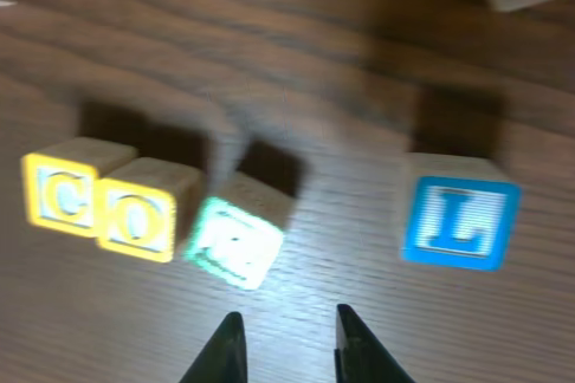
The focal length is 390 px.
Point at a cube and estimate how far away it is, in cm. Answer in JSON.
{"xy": [149, 194], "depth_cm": 13.8}
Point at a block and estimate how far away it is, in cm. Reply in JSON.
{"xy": [460, 196], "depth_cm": 11.8}
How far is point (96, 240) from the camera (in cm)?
18.7
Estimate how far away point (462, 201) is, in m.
0.12
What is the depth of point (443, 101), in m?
0.14
